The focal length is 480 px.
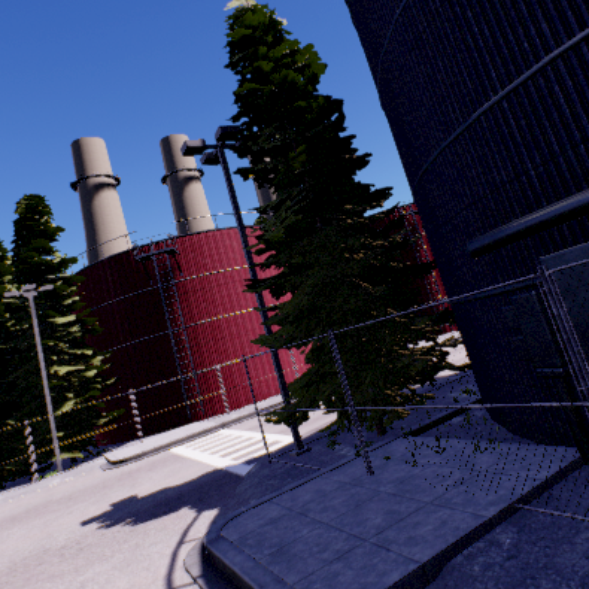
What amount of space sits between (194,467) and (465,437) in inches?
419

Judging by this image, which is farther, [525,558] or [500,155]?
[500,155]

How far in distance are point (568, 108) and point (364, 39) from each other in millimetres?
7584

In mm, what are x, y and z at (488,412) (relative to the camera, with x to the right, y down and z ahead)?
(4941, 2892, 12257)

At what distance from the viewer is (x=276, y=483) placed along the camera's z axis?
12371mm

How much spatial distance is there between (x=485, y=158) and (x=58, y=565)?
12.6 meters

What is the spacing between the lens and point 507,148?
25.1 feet

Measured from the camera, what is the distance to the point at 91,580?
1018 cm

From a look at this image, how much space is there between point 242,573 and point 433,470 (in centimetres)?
383

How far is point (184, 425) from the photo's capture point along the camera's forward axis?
32.2 meters

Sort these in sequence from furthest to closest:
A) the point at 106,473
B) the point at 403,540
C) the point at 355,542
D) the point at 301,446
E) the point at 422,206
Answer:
the point at 106,473 > the point at 301,446 > the point at 422,206 > the point at 355,542 > the point at 403,540

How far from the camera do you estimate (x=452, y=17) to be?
7.95m

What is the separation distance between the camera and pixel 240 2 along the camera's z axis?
1530 cm

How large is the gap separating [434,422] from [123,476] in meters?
14.0

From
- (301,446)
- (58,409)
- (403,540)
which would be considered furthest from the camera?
(58,409)

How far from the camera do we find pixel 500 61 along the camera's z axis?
7.32 m

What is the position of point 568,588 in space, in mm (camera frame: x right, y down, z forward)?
(2855, 2988, 5182)

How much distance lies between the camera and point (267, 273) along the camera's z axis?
35.7 m

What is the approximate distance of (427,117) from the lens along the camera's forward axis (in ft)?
31.6

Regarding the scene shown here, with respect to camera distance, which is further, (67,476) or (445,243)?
(67,476)

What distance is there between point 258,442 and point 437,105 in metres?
14.4

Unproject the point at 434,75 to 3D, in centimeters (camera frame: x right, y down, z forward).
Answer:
(281, -440, 891)
